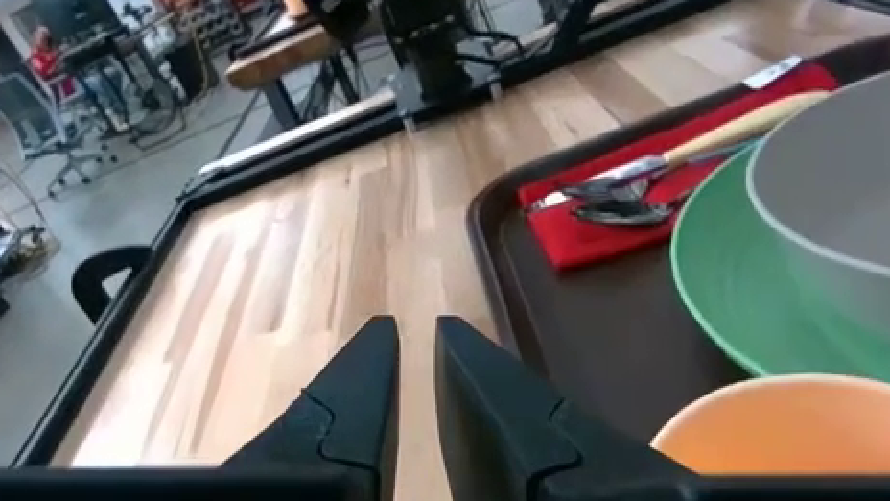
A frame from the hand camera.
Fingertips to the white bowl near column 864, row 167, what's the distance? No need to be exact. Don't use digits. Three hundred sixteen millimetres.
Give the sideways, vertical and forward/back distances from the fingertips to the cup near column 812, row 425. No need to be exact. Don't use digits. Right: one hundred fifteen millimetres, down: fifty-three millimetres, forward: forty-nine millimetres.
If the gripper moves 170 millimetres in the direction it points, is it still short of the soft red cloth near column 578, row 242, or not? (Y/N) Y.
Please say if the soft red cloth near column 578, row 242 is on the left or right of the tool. Right.
